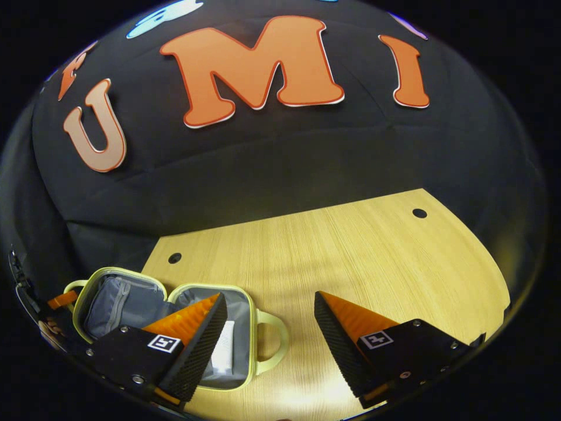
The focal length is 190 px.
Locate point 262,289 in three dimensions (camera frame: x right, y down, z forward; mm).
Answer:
(-43, 222, 426)

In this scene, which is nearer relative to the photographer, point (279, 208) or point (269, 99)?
point (269, 99)

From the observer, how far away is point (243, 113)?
0.362 m

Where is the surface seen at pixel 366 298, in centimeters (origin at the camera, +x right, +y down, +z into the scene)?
(19.9, 22.2, 35.1)

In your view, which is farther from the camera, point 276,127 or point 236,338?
point 276,127

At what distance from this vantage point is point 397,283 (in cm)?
35.8

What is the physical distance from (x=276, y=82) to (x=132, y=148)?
39.9cm

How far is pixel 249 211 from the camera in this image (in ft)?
1.960

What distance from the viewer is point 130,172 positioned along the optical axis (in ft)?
1.313

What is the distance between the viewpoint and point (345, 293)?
375mm

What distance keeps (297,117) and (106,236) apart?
81.9 cm

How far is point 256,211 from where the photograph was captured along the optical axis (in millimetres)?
602

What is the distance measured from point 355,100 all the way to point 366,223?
405 millimetres

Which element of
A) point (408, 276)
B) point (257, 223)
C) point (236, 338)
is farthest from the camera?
point (257, 223)

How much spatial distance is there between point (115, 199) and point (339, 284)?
74.1 centimetres

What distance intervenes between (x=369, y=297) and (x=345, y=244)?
0.632ft

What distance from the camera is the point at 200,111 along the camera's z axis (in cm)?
33.7

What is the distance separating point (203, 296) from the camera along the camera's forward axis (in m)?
0.383

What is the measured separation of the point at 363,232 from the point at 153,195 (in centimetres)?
64.7

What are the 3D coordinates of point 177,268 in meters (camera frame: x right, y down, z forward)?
(-0.333, 0.216, 0.521)

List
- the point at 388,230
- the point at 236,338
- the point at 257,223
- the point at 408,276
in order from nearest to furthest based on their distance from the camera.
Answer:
the point at 236,338
the point at 408,276
the point at 388,230
the point at 257,223

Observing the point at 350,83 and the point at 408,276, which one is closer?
the point at 350,83

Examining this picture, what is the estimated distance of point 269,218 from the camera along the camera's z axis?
0.633 m
